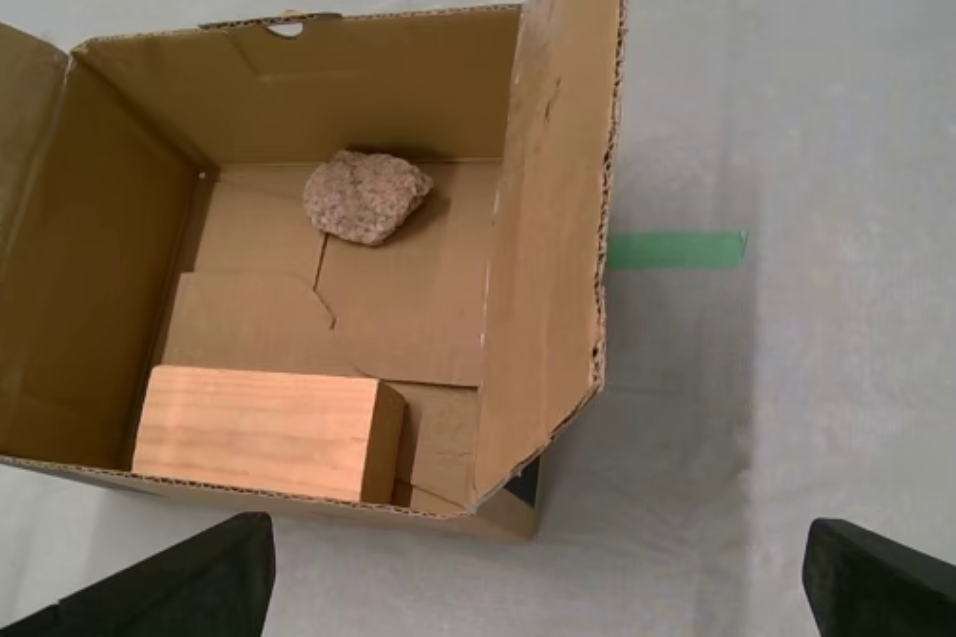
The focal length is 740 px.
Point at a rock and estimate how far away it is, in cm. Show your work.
Location: (365, 198)
Edge pixels: (350, 242), (380, 152)
Span in pixels = sqrt((380 - 350)^2 + (242 - 152)^2) = 95 px
True span: about 4.9 cm
Depth = focal length * true span / span in pixels = 740 * 4.9 / 95 = 38.2 cm
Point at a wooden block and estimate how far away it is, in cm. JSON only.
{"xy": [265, 434], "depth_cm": 33.7}
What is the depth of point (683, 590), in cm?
31.6
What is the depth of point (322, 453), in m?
0.33
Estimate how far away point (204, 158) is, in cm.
42.9
